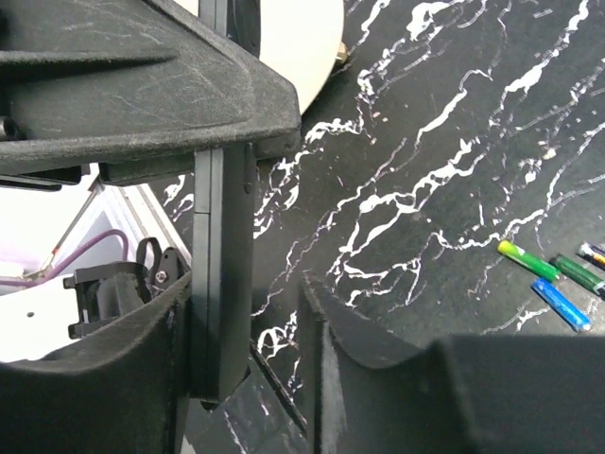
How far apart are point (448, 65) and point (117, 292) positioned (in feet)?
1.20

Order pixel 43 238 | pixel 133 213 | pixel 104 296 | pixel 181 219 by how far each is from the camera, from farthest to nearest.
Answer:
pixel 43 238
pixel 133 213
pixel 181 219
pixel 104 296

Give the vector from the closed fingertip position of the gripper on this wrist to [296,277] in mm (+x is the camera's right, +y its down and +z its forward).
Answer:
(13, 32, 267)

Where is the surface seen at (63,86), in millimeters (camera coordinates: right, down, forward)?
(-60, -35, 98)

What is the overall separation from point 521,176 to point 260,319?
270 mm

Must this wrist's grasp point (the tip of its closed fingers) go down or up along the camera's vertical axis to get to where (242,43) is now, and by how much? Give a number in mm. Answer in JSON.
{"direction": "up", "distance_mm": 76}

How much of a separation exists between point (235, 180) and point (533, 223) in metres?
0.28

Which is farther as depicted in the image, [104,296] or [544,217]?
[104,296]

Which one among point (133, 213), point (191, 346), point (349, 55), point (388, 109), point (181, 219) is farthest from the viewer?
point (133, 213)

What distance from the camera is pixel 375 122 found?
16.20 inches

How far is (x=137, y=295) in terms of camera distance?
0.36m

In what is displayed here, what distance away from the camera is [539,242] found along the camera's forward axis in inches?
12.53

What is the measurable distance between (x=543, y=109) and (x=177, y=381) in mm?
352

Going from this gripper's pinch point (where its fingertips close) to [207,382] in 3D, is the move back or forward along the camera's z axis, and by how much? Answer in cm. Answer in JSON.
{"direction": "back", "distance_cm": 3.4}

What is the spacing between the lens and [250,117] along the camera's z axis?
0.336 ft

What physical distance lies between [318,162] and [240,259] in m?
0.32

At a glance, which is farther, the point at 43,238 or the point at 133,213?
the point at 43,238

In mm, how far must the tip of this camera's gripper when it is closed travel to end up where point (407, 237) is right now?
247

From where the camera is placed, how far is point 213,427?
42.2 cm

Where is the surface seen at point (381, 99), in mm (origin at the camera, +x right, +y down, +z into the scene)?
(77, -126, 414)

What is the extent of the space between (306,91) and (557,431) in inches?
16.59

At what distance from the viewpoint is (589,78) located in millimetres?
328

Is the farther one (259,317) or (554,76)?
(259,317)

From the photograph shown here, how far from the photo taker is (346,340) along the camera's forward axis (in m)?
0.08

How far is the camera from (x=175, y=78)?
0.10 meters

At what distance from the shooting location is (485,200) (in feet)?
1.13

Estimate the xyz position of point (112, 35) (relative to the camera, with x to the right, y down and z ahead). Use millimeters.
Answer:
(-47, -48, 98)
